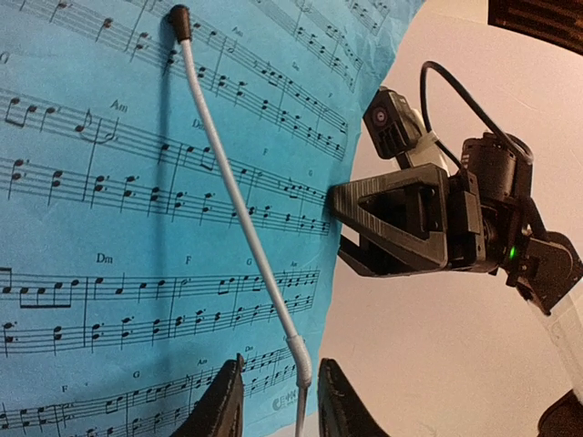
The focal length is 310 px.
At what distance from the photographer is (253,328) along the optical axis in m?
0.122

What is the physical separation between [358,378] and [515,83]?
23.06 inches

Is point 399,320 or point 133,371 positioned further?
point 399,320

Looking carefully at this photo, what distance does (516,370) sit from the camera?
1.206ft

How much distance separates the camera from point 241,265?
4.42 inches

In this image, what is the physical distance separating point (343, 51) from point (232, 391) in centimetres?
14.4

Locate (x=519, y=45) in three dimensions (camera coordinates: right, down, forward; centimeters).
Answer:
(42.9, -30.3, 39.0)

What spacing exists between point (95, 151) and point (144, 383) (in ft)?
0.244

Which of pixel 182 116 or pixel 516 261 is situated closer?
pixel 182 116

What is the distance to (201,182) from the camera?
0.304 feet

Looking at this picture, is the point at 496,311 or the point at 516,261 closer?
the point at 516,261

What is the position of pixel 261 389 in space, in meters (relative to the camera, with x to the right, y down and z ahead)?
(-0.010, 0.085, 0.133)

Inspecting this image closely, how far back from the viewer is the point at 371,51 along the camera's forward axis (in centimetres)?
14.8

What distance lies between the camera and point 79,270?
6.7 cm

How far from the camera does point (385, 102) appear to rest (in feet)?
0.725

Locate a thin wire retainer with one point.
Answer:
[241, 214]

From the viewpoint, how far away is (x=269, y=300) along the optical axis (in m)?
0.128

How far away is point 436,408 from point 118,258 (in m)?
0.574
